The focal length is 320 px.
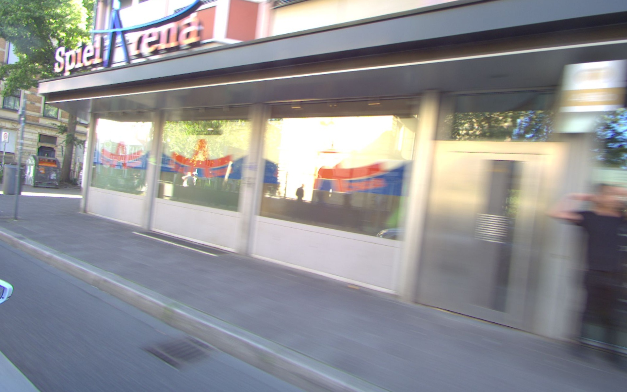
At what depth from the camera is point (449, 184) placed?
14.7 ft

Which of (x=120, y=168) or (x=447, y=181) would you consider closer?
(x=447, y=181)

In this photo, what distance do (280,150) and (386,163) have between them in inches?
83.8

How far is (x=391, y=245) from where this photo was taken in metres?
4.95

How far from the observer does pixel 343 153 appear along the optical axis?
17.9 ft

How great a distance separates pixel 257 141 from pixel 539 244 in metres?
4.87

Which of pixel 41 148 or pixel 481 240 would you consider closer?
pixel 481 240

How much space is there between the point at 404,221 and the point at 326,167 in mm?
1674

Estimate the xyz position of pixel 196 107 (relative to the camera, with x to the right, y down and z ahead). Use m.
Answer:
(-2.68, -2.12, 7.30)

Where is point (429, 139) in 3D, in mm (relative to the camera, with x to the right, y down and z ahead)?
(1642, -890, 4595)

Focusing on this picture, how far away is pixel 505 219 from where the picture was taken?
4.14 meters

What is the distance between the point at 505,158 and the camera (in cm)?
416

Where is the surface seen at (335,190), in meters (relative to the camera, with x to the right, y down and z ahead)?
(0.34, -0.24, 5.46)

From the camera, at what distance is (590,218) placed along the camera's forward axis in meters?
3.46

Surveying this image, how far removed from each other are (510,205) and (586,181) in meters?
0.81

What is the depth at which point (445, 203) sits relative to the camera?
453cm

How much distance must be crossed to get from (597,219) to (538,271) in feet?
2.81

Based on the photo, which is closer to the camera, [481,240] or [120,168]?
[481,240]

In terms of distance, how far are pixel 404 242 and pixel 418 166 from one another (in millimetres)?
1120

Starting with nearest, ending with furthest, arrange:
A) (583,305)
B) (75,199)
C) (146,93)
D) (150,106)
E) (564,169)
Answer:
(583,305) < (564,169) < (146,93) < (150,106) < (75,199)

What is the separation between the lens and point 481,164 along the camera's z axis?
428 centimetres

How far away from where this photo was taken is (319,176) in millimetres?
5690

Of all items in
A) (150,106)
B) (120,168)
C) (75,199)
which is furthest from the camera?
(75,199)
